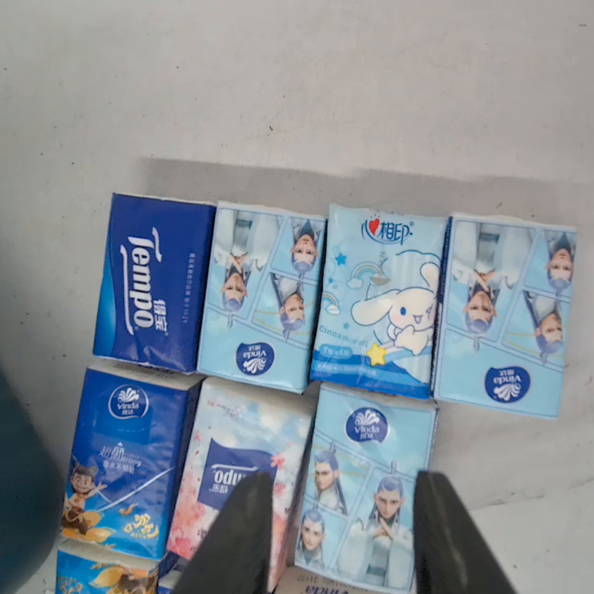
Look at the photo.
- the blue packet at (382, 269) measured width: 0.049m
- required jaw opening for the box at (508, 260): 0.050m
